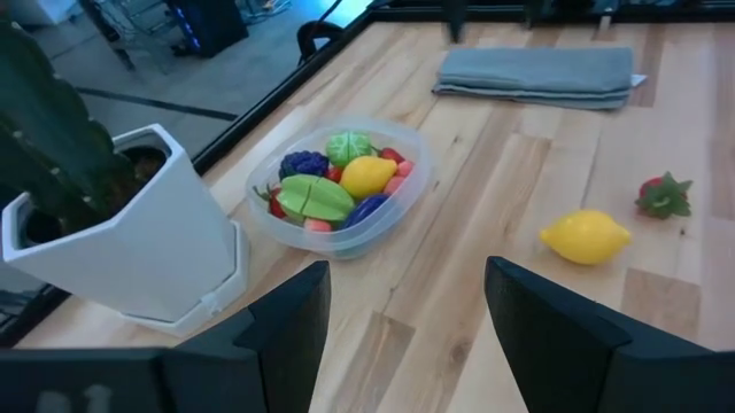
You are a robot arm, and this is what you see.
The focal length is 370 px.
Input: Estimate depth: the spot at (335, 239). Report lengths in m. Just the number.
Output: 0.317
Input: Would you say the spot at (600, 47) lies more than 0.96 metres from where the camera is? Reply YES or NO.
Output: NO
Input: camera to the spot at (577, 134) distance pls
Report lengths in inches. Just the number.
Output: 16.1
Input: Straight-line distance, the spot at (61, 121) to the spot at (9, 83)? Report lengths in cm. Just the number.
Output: 3.0
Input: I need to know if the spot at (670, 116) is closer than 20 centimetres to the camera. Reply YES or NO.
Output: NO
